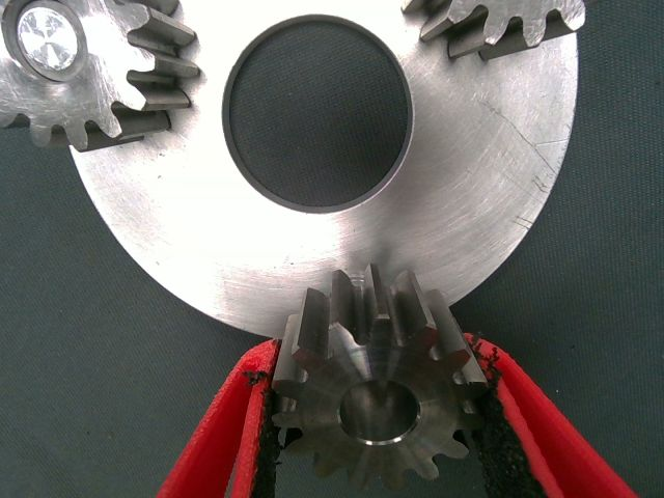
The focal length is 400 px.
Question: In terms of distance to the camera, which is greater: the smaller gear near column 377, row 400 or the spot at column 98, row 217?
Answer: the spot at column 98, row 217

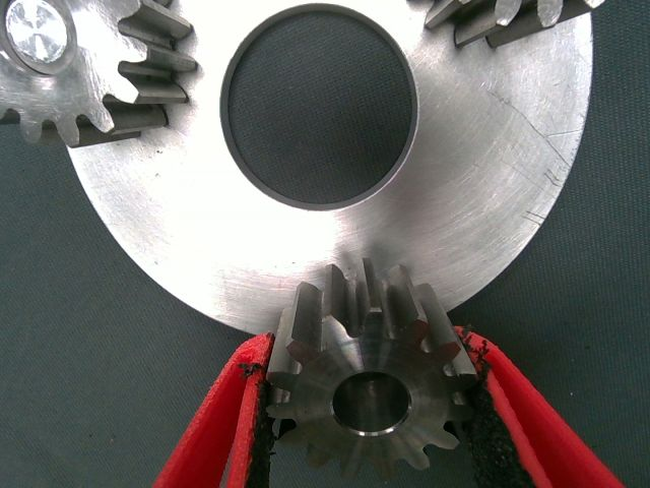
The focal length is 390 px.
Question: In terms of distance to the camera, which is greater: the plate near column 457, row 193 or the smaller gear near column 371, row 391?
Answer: the plate

